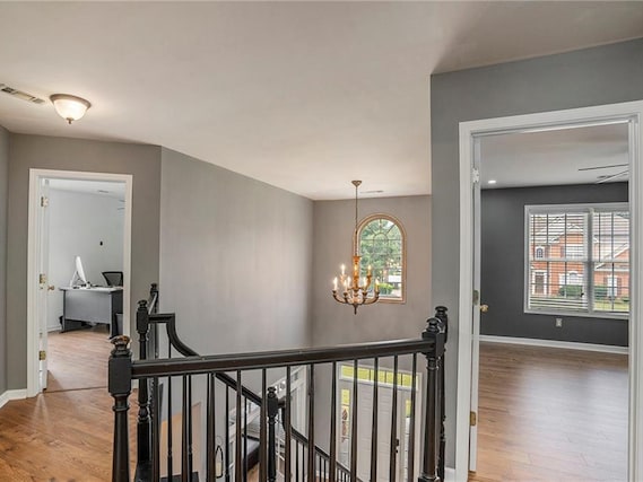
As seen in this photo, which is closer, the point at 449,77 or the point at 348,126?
the point at 449,77

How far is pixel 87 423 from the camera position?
2.97m

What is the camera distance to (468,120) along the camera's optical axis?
7.36 feet

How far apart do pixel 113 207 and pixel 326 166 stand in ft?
17.1

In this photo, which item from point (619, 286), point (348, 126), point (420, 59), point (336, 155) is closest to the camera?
point (420, 59)

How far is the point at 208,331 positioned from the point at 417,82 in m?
3.64

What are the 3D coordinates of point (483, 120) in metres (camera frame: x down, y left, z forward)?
(-0.69, -0.92, 2.21)

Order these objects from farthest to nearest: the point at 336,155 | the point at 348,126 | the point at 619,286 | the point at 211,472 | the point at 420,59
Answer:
the point at 619,286 > the point at 336,155 > the point at 348,126 > the point at 420,59 > the point at 211,472

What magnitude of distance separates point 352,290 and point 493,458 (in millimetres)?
2841

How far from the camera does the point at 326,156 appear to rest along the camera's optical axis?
4313 mm

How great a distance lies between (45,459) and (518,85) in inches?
147

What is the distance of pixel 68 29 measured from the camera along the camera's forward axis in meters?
1.82

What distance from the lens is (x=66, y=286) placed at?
6.71 meters

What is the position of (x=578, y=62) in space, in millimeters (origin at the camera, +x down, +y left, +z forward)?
(-931, -1334, 2040)

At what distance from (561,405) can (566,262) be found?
3.30 meters

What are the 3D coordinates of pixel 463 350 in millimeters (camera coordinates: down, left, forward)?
(621, -804, 2192)

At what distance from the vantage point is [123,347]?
124 cm

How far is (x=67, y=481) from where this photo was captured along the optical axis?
88.7 inches

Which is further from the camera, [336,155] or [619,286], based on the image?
[619,286]

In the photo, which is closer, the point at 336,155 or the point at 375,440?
the point at 375,440

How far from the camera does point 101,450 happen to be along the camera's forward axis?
2594mm

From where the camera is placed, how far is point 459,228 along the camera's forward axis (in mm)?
2231

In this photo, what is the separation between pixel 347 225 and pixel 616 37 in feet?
19.0
